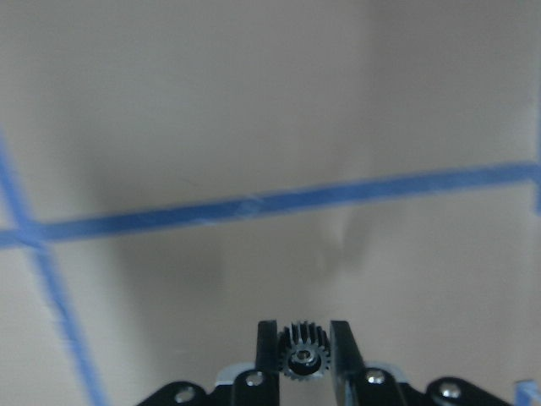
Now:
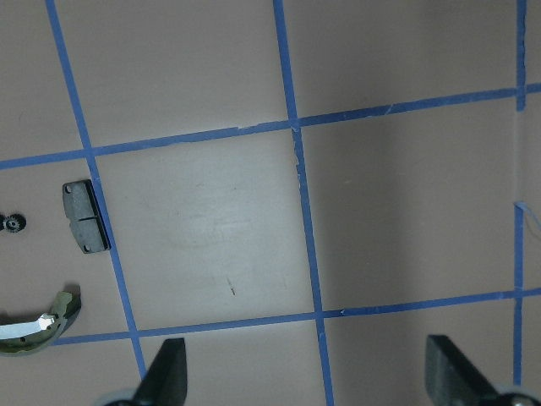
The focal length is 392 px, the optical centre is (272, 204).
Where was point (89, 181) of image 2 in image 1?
out of view
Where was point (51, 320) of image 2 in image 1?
out of view
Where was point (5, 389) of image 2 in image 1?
out of view
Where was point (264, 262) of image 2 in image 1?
out of view
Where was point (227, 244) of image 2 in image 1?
out of view
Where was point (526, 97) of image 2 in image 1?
out of view
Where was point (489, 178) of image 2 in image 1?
out of view
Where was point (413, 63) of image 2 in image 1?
out of view
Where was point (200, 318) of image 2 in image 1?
out of view
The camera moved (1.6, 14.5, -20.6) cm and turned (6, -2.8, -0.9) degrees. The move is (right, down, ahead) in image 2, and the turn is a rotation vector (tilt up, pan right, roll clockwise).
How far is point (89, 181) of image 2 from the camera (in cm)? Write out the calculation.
Match in image 1: out of view, so can't triangulate
Depth by eye ≈ 46.0 cm
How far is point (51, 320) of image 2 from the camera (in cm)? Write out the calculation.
Match in image 1: out of view, so can't triangulate
Depth by eye ≈ 47.8 cm
